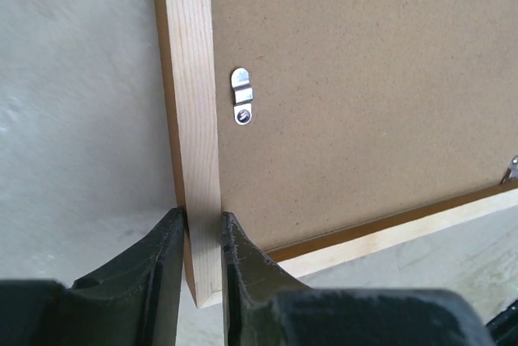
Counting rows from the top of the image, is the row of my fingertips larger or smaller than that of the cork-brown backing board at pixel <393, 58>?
The row number is larger for the fingertips.

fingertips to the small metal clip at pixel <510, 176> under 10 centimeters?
no

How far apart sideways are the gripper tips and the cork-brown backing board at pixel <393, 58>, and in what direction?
Approximately 9 centimeters to the right.

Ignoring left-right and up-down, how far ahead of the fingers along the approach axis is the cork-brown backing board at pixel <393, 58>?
6 centimeters.

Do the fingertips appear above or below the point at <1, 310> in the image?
The fingertips appear above the point at <1, 310> in the image.

